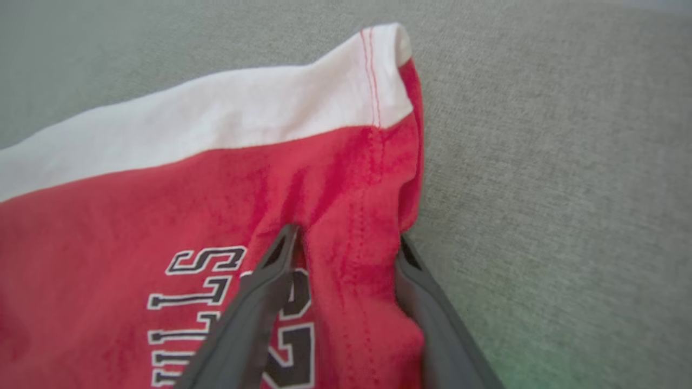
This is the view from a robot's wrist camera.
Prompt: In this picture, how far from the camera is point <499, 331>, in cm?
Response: 7.2 centimeters.

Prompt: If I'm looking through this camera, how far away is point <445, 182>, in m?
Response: 0.090 meters.

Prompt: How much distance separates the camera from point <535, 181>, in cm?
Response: 8.3 centimeters.

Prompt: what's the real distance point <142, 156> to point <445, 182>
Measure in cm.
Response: 13.0 centimeters.

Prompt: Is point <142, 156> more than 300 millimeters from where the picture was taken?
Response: No.

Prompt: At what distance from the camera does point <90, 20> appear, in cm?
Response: 21.2 centimeters.

